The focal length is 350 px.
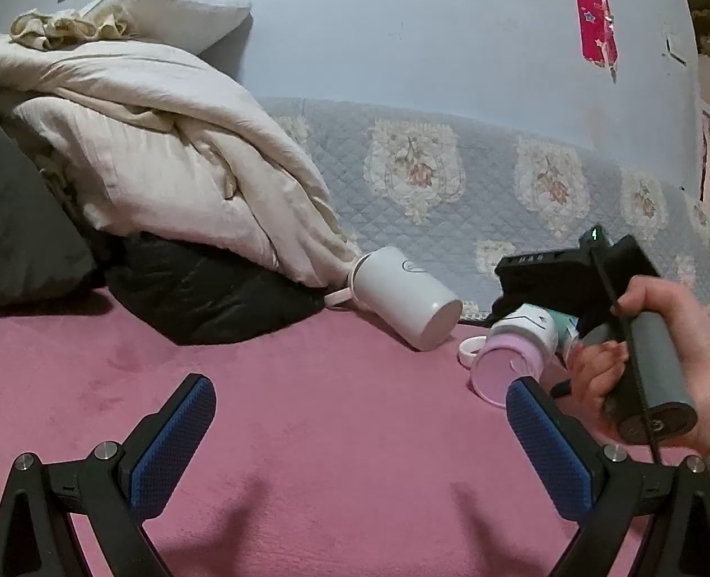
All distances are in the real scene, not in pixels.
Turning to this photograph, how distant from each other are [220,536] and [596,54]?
1.104 metres

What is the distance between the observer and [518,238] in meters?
0.600

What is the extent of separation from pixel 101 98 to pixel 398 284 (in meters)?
0.401

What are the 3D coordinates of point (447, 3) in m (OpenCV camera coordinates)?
(0.215, -0.664, 0.581)

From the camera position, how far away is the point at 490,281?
578 mm

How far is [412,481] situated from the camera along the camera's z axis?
0.595 ft

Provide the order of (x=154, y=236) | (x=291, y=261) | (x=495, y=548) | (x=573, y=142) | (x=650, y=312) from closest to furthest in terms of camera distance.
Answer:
1. (x=495, y=548)
2. (x=650, y=312)
3. (x=154, y=236)
4. (x=291, y=261)
5. (x=573, y=142)

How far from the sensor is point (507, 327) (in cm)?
29.8

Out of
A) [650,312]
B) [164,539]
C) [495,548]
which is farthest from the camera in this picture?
[650,312]

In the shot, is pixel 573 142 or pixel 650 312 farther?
pixel 573 142

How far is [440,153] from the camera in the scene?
1.977 ft

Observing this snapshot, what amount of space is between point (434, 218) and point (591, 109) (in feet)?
1.812

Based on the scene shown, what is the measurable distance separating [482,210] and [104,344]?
617 mm

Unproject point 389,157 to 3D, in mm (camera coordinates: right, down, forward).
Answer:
(64, -243, 606)

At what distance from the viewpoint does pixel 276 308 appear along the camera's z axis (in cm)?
37.2

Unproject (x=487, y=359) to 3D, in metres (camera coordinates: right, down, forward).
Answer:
(0.115, 0.062, 0.280)

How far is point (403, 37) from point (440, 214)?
0.427m

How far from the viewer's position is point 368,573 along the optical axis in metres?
0.116

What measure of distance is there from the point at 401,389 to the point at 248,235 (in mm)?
213

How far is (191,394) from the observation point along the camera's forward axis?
0.094m

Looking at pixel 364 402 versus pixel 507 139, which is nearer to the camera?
pixel 364 402

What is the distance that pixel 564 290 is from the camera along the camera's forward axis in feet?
0.746
